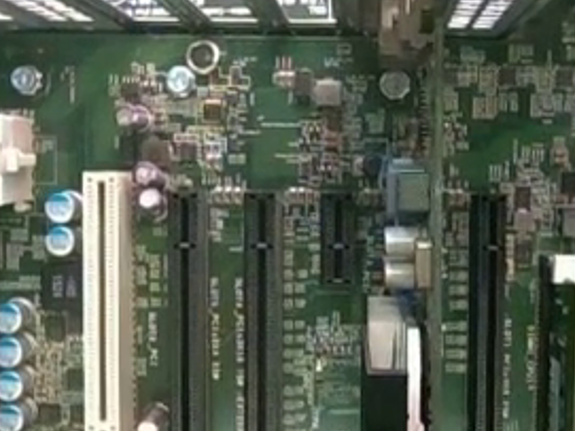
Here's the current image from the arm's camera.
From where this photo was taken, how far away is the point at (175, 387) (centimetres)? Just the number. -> 23.5
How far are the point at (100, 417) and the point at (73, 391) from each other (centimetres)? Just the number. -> 1.5
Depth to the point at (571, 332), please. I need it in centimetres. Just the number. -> 22.4
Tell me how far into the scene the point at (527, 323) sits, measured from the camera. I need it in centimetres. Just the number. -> 22.7
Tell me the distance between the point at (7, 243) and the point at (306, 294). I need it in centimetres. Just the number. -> 8.2
